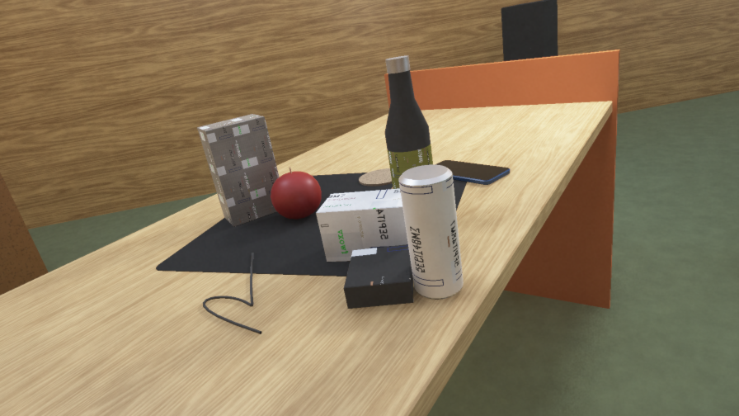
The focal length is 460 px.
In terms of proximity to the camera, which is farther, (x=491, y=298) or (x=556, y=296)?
(x=556, y=296)

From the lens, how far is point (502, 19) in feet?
8.027

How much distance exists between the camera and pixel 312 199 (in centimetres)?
72.6

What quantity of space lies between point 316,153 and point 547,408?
836mm

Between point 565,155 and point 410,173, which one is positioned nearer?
point 410,173

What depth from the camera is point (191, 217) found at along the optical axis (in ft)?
2.808

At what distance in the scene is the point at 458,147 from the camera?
39.42 inches

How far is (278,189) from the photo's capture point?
720 mm

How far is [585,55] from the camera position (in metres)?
1.156

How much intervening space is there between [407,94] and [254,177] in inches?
12.46

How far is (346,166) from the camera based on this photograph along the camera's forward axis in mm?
1006

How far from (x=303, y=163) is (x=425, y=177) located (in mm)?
694

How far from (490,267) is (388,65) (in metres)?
0.280

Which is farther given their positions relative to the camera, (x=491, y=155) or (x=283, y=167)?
(x=283, y=167)

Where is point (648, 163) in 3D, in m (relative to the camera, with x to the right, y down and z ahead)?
(1.480, -0.238, 2.422)

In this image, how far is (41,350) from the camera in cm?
51.5

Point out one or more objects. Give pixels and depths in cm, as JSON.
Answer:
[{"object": "phone", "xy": [475, 172], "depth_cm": 80.4}, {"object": "box", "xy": [360, 222], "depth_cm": 56.3}]

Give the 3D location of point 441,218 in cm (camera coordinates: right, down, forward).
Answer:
(7.0, 1.0, 44.3)
